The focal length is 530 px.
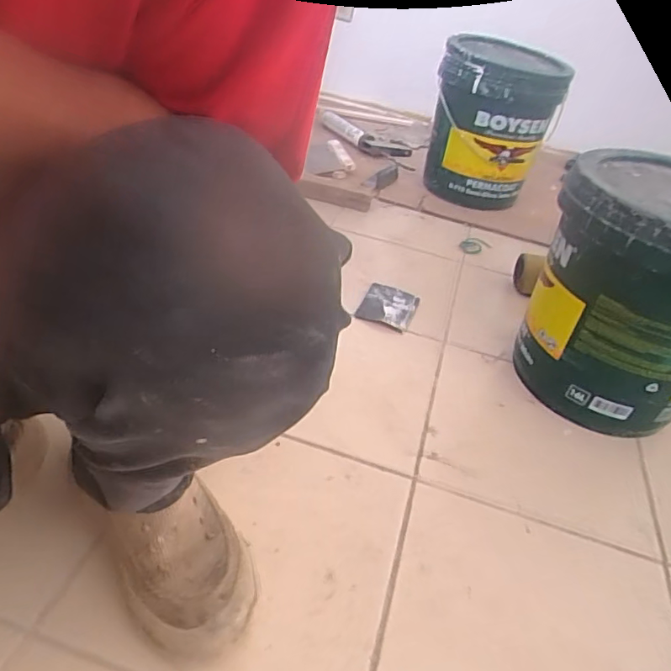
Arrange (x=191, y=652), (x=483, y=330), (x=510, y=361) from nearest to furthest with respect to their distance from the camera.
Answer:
(x=191, y=652), (x=510, y=361), (x=483, y=330)

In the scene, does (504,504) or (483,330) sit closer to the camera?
(504,504)

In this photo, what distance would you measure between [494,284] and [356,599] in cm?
94.3

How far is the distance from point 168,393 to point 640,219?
0.68m

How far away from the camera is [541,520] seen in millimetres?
623

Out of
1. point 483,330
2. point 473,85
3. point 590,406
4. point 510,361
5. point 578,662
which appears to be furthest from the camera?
point 473,85

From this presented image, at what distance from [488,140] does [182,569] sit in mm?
1343

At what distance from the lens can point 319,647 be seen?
0.49 metres

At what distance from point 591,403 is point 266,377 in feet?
2.40

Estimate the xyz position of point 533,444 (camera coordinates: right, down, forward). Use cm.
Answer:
(31.2, 17.1, 82.8)

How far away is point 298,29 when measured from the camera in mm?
247

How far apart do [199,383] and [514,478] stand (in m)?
0.75

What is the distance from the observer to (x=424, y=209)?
149.8cm

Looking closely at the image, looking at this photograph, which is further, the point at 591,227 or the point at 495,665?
the point at 591,227

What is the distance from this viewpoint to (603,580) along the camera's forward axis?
1.882 feet

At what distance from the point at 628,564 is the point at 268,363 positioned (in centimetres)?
60.1

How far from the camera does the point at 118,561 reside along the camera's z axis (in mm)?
523

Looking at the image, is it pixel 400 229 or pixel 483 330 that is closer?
pixel 483 330

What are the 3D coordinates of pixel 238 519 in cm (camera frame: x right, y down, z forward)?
(-10.9, 20.7, 59.2)

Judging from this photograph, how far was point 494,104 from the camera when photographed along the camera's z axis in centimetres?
135.0

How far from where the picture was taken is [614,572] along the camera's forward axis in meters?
0.58

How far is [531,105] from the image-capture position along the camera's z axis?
138.6 centimetres

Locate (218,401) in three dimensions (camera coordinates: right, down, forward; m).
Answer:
(-0.038, 0.021, 0.169)
